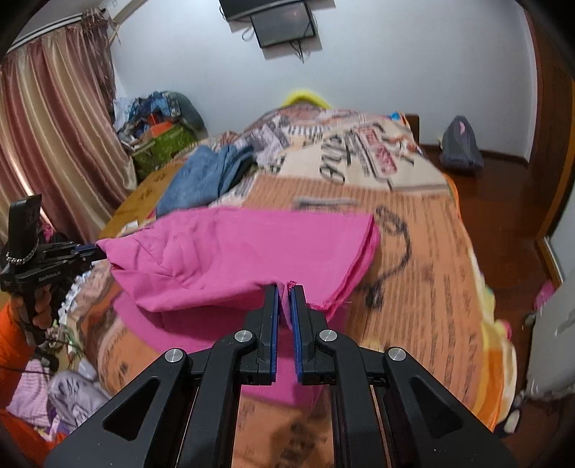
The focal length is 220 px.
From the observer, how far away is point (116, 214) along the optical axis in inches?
32.21

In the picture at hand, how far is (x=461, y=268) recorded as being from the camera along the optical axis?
237 millimetres

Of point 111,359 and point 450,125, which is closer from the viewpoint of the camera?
point 111,359

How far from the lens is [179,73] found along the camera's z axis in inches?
52.35

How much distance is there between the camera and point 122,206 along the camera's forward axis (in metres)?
0.856

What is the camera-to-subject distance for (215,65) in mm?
1267

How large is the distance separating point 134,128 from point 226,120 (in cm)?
84.6

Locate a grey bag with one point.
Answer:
(461,144)

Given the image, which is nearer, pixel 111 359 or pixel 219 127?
pixel 111 359

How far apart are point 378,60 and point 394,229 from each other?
145.0 cm

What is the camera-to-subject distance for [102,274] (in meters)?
0.396

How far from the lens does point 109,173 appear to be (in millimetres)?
1371

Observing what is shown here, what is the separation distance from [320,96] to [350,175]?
128.2cm

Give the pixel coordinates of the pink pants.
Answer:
(245, 248)

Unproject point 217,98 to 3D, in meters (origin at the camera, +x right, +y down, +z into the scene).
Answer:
(-0.514, -1.132, 1.483)

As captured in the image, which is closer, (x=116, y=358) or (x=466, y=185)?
(x=116, y=358)

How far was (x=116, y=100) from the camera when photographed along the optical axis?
1390 mm

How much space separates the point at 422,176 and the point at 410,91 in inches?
51.31

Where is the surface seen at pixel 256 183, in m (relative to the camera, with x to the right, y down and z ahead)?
(-0.051, -0.116, 0.457)
